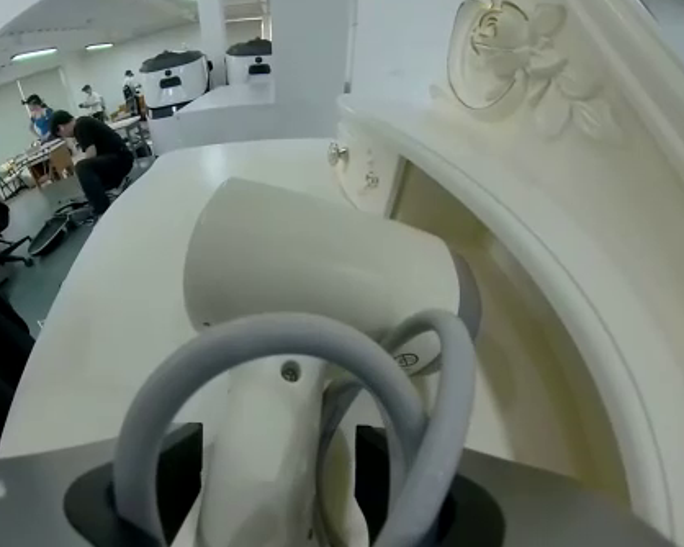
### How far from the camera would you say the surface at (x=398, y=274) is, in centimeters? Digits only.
9.1

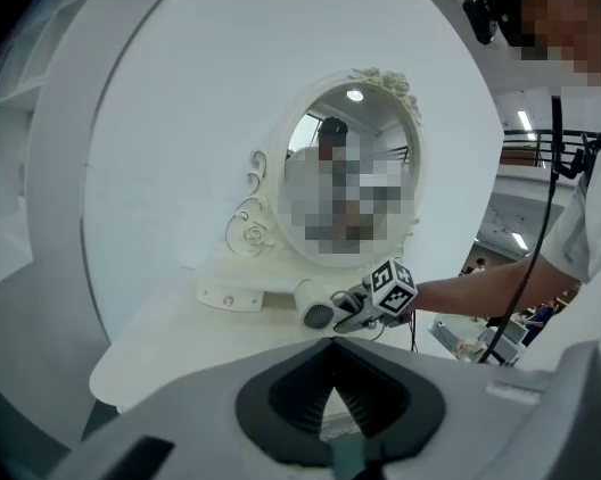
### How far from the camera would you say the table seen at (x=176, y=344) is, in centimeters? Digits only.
28.5

